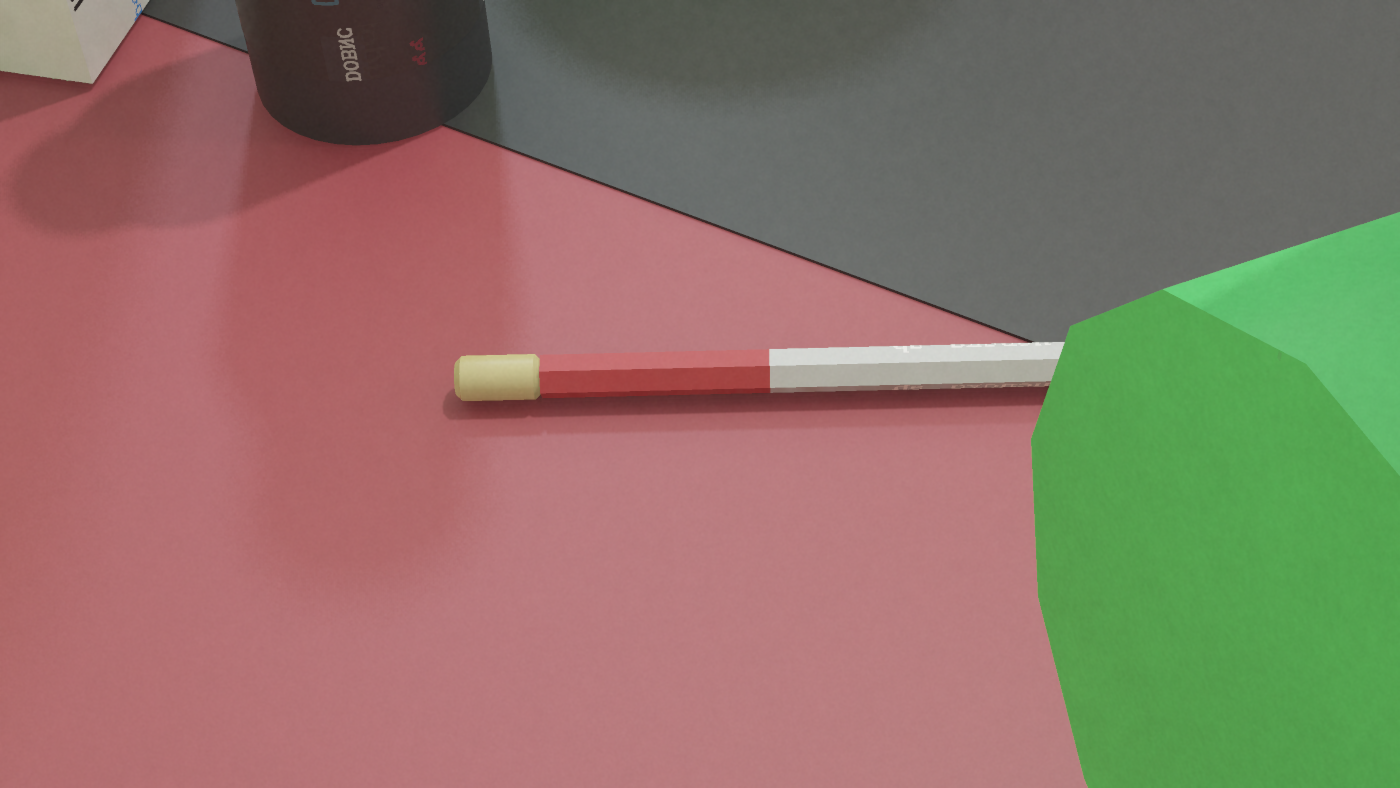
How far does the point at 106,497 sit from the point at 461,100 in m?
0.104

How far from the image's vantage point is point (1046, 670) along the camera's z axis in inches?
12.28

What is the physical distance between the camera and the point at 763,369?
345 millimetres

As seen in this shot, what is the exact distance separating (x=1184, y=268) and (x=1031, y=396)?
0.040 metres

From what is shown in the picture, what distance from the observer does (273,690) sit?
0.315m

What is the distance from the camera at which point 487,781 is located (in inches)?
11.92

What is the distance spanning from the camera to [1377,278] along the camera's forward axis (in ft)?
0.495

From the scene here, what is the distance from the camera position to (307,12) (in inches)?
14.69

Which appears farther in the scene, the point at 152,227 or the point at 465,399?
the point at 152,227

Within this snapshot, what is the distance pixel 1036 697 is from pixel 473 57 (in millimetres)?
164

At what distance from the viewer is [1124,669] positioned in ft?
0.610

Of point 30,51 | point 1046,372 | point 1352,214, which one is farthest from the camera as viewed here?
point 30,51

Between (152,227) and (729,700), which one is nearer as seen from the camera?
(729,700)

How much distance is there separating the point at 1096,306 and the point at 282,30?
149 mm

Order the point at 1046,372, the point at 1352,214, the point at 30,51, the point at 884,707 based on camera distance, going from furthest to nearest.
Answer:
the point at 30,51, the point at 1352,214, the point at 1046,372, the point at 884,707

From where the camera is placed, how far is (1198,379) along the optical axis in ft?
0.511

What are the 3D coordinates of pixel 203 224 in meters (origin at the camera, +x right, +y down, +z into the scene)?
(-0.088, -0.030, 0.383)

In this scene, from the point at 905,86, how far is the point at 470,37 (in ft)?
0.265

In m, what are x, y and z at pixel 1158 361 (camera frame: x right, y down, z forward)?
(0.034, -0.002, 0.161)

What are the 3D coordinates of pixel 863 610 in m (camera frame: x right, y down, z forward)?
(0.024, 0.032, 0.320)

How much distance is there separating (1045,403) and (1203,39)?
0.790 feet

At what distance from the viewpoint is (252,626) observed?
0.323 meters
